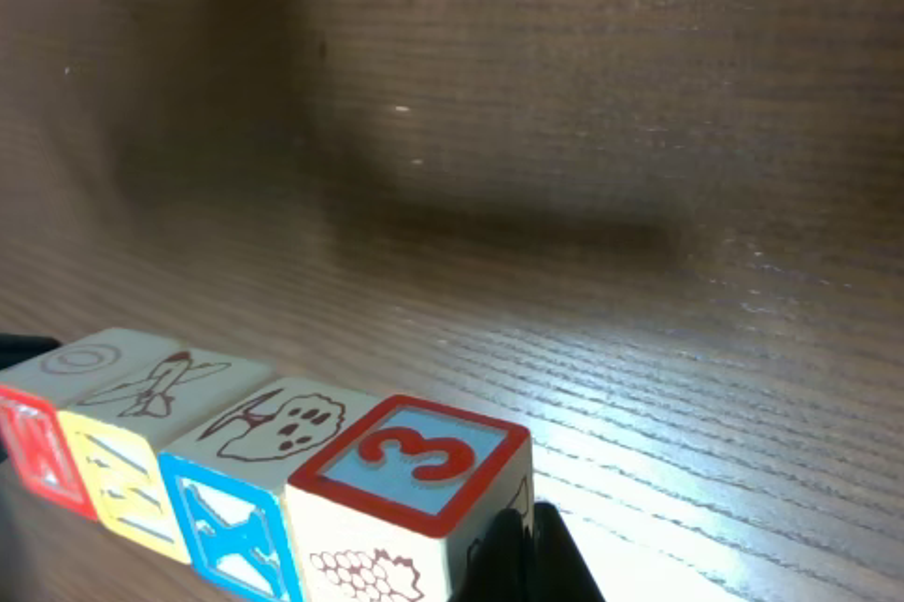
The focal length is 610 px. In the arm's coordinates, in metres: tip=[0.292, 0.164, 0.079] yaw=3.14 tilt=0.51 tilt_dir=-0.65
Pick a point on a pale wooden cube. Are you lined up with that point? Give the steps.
Pale wooden cube: pixel (400, 492)
Going straight down, the gripper lands at: (638, 419)
Offset right in the picture ≈ -0.015 m
Offset up in the picture ≈ 0.011 m, after correcting for the viewing angle (in raw pixels, the point is below the landing spot)
Picture right, in the arm's axes = (cos(yaw), sin(yaw)) = (cos(3.14), sin(3.14)) = (-1.000, 0.002)
Picture up, in the arm's axes = (-sin(yaw), cos(yaw)) = (-0.002, -1.000)
Move = offset right × picture right + offset up × picture up = -0.015 × (-1.000, 0.002) + 0.011 × (-0.002, -1.000) = (0.015, -0.011) m
Target = tip + move = (0.292, 0.164) + (0.015, -0.011) = (0.307, 0.153) m
Distance to move = √(0.015² + (-0.011)²) = 0.019 m
Lined up (within 0.02 m)? 0.019 < 0.02, so yes
